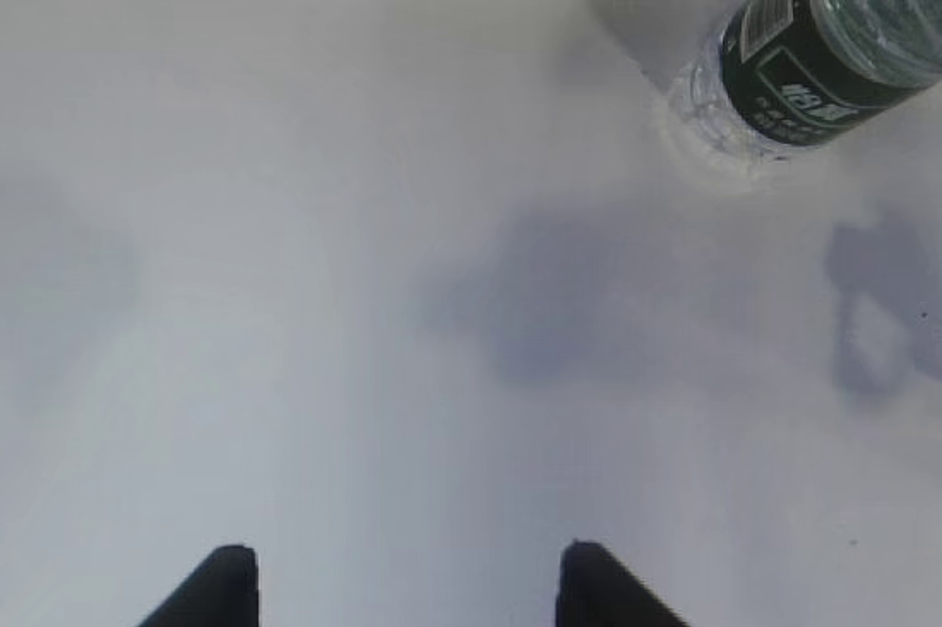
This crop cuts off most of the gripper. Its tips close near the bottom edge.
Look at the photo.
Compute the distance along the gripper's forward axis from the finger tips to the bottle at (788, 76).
About 0.186 m.
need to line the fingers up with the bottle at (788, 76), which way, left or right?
I'm going with right.
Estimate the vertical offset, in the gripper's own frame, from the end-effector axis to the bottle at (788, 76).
Move 0.067 m up.
